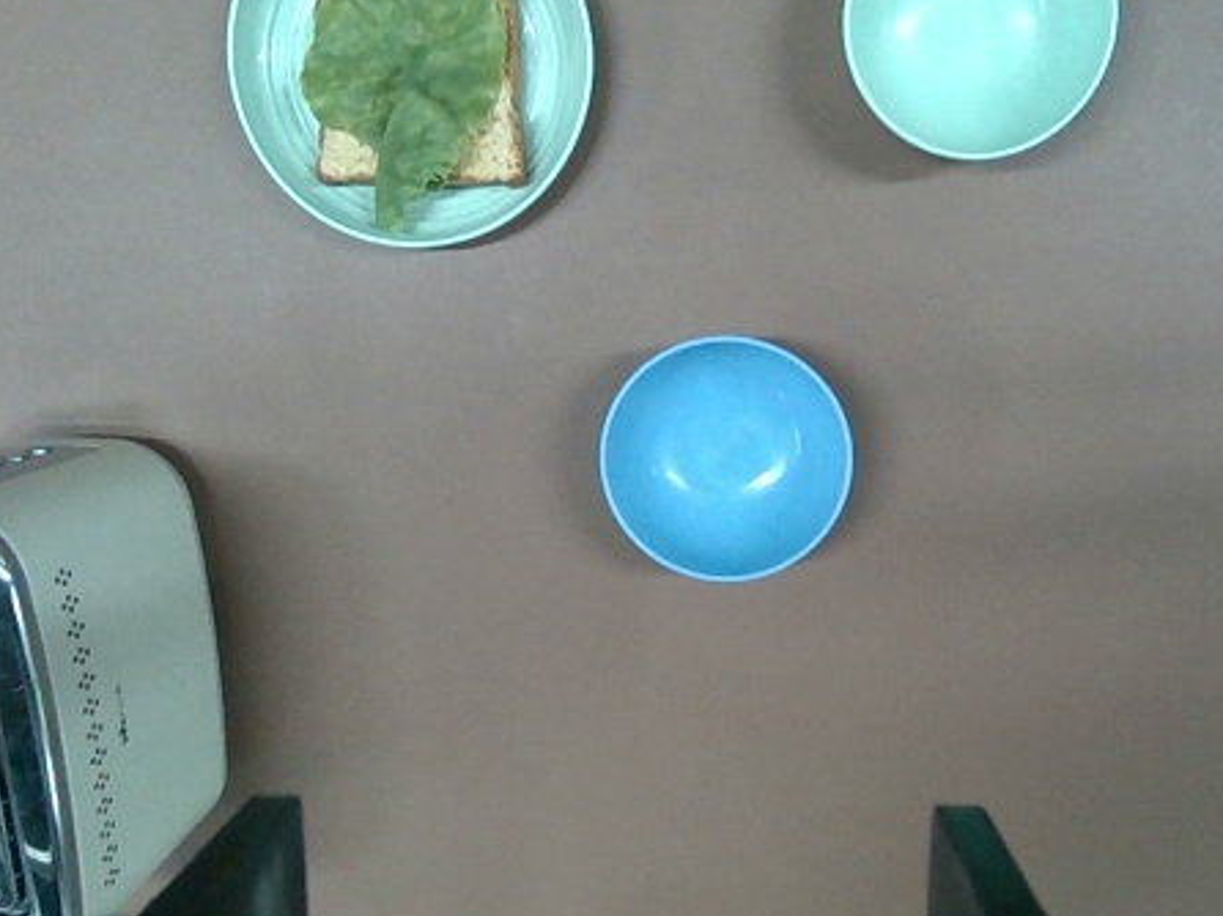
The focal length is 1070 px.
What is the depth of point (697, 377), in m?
0.594
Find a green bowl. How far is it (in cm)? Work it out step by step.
Location: (980, 12)
Endpoints: (845, 16), (1117, 16)
Apparent span = 1117 − 845 = 272 px
Actual span ≈ 13.5 cm
Distance from the camera = focal length × actual span ÷ apparent span = 1070 × 13.5 ÷ 272 = 53.1 cm
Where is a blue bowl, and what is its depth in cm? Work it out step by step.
Location: (728, 442)
Endpoints: (601, 458), (851, 458)
Apparent span = 851 − 601 = 250 px
Actual span ≈ 13.7 cm
Distance from the camera = focal length × actual span ÷ apparent span = 1070 × 13.7 ÷ 250 = 58.6 cm
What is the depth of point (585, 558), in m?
0.644
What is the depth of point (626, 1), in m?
0.580
